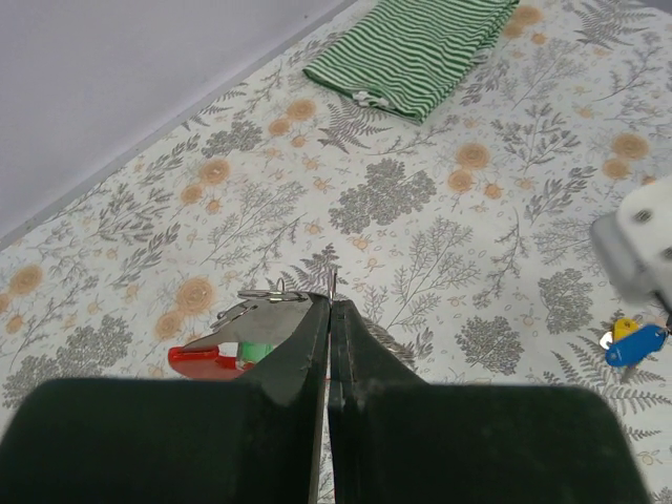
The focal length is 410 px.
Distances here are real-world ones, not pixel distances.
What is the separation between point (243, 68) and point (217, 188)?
22.2 centimetres

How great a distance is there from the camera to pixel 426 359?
0.40 m

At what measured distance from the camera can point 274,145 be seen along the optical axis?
0.54m

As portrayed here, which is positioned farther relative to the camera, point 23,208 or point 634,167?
point 23,208

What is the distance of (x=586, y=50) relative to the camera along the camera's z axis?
0.55 meters

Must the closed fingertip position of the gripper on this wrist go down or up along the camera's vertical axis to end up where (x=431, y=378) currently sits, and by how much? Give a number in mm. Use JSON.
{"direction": "down", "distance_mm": 96}

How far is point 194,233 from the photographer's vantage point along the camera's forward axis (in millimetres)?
489

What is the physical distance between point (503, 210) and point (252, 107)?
14.32 inches

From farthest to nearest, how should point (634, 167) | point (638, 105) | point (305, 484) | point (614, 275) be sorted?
point (638, 105) > point (634, 167) > point (614, 275) > point (305, 484)

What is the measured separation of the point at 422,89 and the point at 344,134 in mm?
118

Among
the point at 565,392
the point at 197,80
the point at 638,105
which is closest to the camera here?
the point at 565,392

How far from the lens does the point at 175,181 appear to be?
529 mm

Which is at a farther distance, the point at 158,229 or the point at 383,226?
the point at 158,229

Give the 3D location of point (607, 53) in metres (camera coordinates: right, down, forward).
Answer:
(0.364, -0.277, 0.546)

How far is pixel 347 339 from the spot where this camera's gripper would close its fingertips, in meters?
0.05

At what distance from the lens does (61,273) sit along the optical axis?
0.49m

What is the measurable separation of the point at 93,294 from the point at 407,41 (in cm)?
53.0

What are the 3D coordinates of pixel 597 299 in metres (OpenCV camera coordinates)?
(0.258, 0.042, 0.402)

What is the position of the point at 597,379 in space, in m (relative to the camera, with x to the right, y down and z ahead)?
(0.238, 0.112, 0.370)

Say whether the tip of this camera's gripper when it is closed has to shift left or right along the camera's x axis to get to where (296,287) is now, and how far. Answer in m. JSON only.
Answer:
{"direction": "left", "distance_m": 0.042}

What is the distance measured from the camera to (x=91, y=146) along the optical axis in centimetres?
54.2

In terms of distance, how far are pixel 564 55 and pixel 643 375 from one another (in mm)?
429

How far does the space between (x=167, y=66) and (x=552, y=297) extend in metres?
0.55

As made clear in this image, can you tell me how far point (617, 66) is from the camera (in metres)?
0.53

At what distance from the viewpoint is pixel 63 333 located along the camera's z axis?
0.45m

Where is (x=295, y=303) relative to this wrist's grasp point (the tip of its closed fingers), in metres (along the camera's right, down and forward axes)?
(-0.012, -0.002, 0.001)

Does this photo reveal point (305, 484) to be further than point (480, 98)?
No
